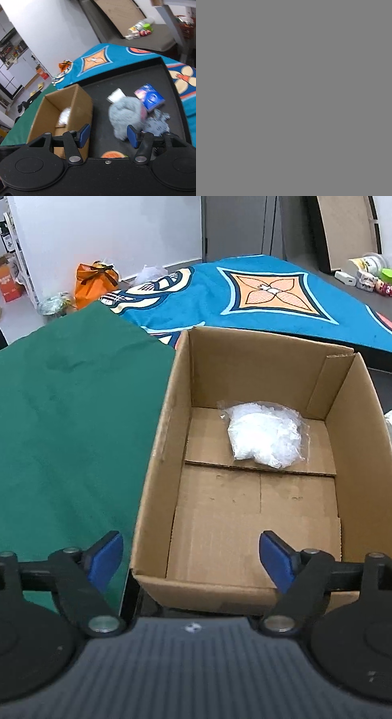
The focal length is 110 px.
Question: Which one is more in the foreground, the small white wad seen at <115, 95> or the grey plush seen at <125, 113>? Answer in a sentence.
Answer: Comparing how far the small white wad seen at <115, 95> and the grey plush seen at <125, 113> are from the camera, the nearer is the grey plush.

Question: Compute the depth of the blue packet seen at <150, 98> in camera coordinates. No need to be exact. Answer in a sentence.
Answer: In this image, the depth of the blue packet seen at <150, 98> is roughly 10 in.

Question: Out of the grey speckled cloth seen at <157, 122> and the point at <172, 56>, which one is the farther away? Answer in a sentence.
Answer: Of the grey speckled cloth seen at <157, 122> and the point at <172, 56>, the more distant from the viewpoint is the point at <172, 56>.

